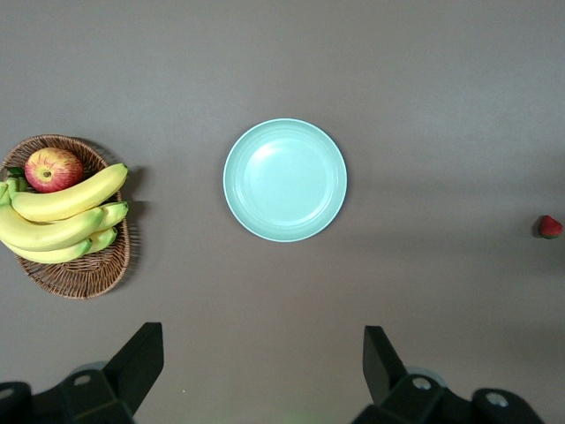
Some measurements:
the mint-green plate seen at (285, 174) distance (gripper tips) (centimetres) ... 42.3
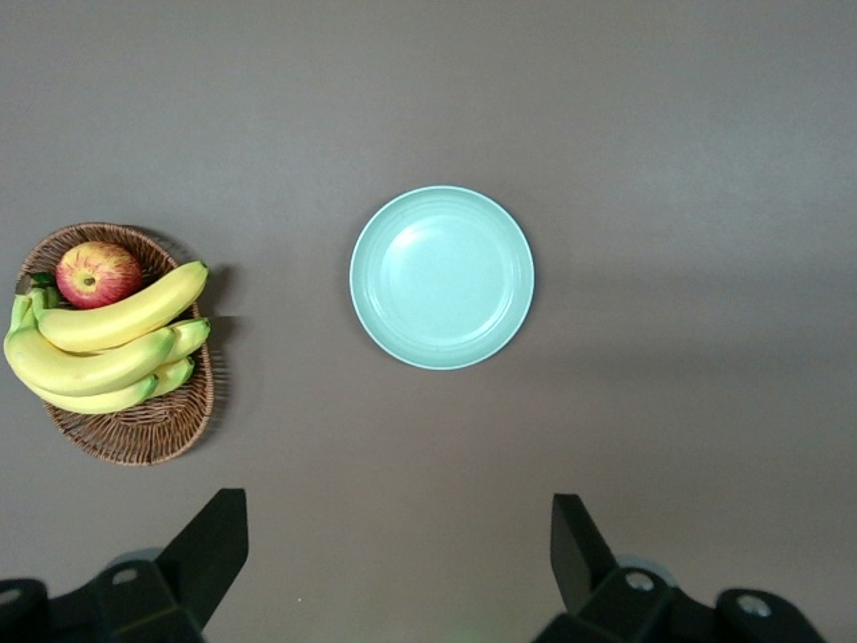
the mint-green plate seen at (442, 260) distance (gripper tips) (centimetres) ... 43.3
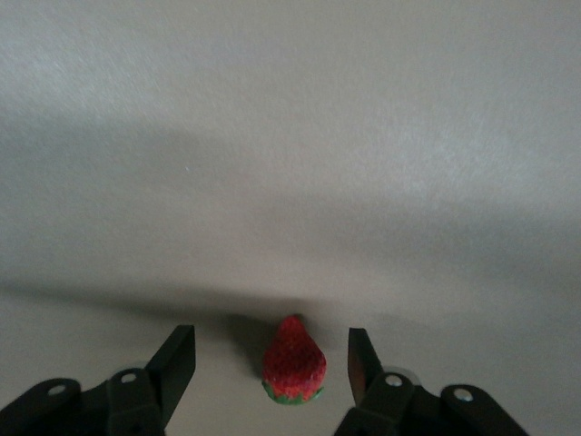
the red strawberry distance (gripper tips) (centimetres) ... 1.3
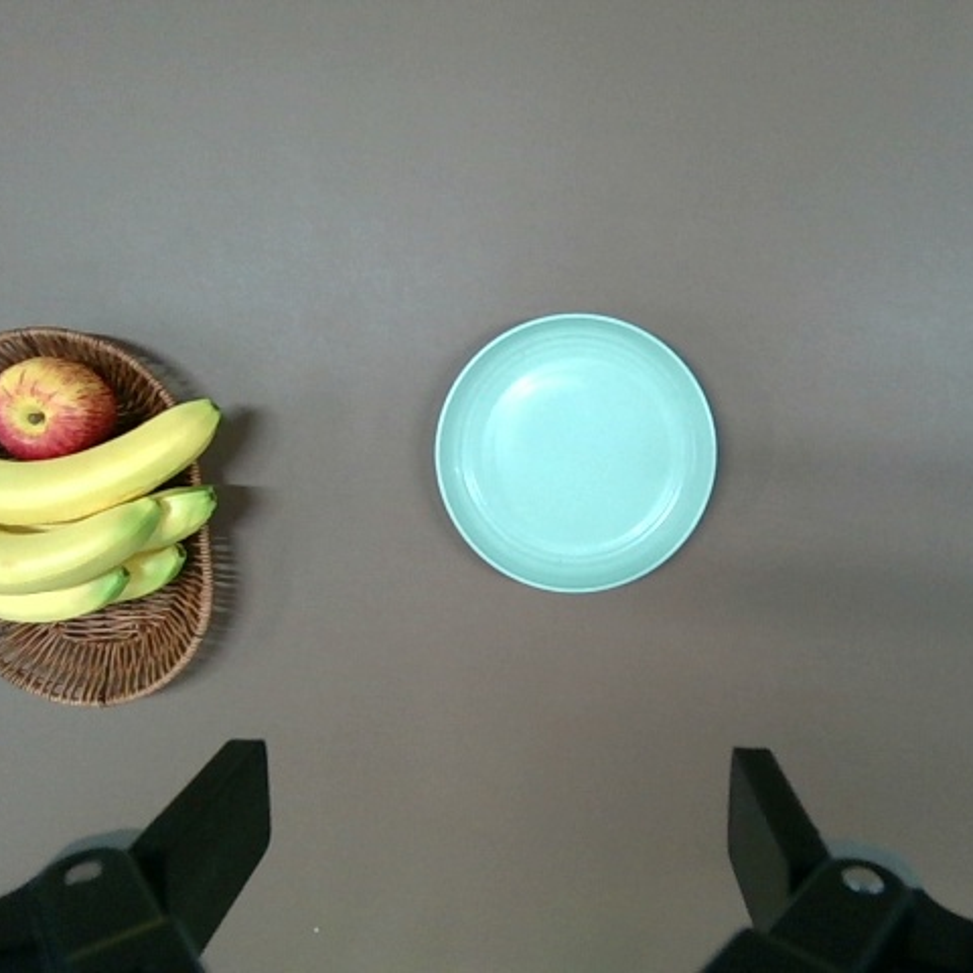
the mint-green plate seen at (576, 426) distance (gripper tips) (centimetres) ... 42.4
